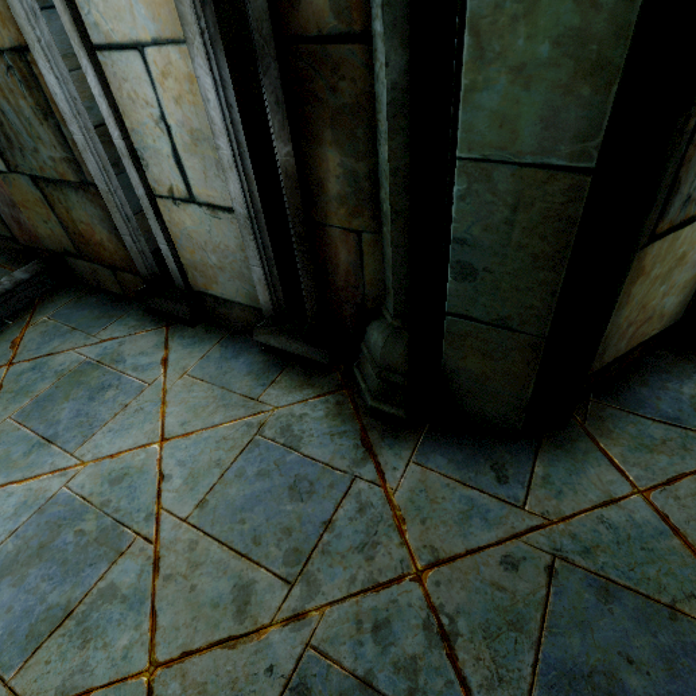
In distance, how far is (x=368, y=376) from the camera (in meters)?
2.05

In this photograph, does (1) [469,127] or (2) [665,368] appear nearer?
(1) [469,127]

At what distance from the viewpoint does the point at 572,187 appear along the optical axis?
1152mm

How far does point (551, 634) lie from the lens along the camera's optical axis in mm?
1390

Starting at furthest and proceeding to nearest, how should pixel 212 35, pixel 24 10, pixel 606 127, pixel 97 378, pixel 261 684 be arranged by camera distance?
pixel 97 378 > pixel 24 10 > pixel 212 35 > pixel 261 684 > pixel 606 127

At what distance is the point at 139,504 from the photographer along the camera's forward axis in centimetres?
187

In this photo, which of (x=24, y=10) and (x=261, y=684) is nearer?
(x=261, y=684)

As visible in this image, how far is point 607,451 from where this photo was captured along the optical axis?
6.03 ft

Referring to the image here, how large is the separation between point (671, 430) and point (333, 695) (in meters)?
1.71

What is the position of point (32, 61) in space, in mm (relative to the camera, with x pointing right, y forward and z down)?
(-1485, 2020, -1353)

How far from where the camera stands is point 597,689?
1.28 metres

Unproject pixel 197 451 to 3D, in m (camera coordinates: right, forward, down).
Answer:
(-0.71, 2.04, 0.49)

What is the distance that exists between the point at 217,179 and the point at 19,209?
208 centimetres

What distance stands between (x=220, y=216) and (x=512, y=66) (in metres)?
1.46

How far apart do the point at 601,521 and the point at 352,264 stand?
1405 millimetres

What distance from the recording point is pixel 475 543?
1.62 m

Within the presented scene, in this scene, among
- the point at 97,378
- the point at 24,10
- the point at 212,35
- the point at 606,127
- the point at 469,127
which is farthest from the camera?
the point at 97,378

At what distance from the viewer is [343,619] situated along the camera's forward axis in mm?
1478

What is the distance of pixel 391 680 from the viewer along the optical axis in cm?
135

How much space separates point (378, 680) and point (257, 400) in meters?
1.30

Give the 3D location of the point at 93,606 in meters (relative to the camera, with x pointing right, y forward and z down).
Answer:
(-0.92, 1.59, 0.94)

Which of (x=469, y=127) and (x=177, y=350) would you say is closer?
(x=469, y=127)

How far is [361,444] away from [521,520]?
72 cm
